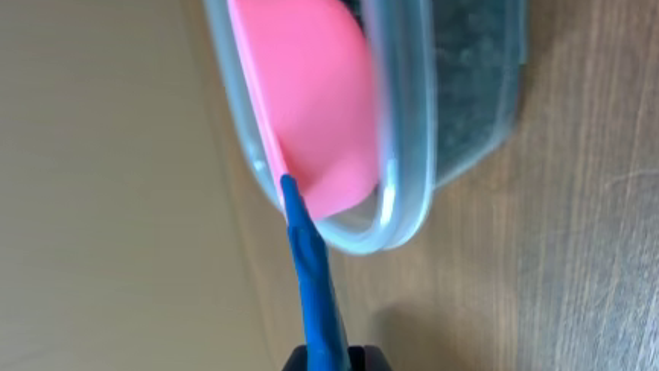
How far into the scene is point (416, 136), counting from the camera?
About 132 mm.
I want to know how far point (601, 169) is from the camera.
About 161 mm.
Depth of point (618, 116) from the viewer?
About 151 mm.
